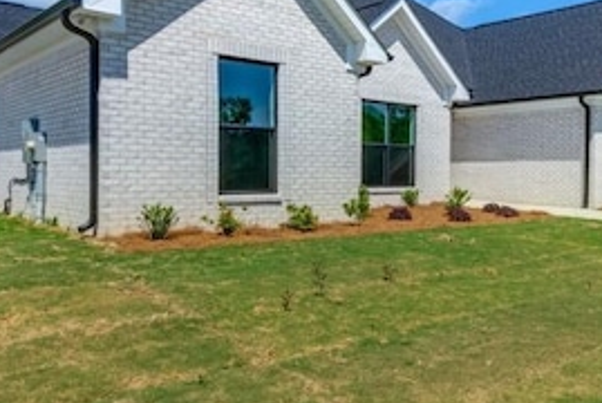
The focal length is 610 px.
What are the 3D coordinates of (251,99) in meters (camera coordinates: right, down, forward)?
(-0.81, -1.90, 11.46)

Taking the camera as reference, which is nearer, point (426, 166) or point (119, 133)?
point (119, 133)

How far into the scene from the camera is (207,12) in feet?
35.4

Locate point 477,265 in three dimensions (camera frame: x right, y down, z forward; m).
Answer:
(2.53, 0.89, 8.40)

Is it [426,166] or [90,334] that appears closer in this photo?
[90,334]

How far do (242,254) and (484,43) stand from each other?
16.1 metres

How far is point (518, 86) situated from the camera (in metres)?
17.9

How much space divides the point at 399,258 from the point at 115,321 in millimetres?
4060

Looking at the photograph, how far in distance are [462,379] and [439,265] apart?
3.93 metres

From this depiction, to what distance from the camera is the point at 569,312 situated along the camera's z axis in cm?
620

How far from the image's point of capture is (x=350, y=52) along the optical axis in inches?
484

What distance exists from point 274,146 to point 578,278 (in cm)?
606

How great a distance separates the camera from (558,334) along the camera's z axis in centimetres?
550

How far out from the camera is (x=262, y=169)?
38.1ft

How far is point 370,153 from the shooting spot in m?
15.2

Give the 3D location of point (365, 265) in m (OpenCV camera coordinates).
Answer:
(0.92, 0.84, 8.23)

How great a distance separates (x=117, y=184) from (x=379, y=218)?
202 inches

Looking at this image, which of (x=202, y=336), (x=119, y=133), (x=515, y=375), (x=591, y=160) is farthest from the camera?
(x=591, y=160)

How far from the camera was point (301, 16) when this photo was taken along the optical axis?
11.7 metres

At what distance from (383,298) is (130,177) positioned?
5.33 m

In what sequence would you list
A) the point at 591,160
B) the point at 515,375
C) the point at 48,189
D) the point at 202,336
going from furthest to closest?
the point at 591,160 → the point at 48,189 → the point at 202,336 → the point at 515,375

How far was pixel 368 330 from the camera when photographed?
18.7ft

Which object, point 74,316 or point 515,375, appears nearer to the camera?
point 515,375
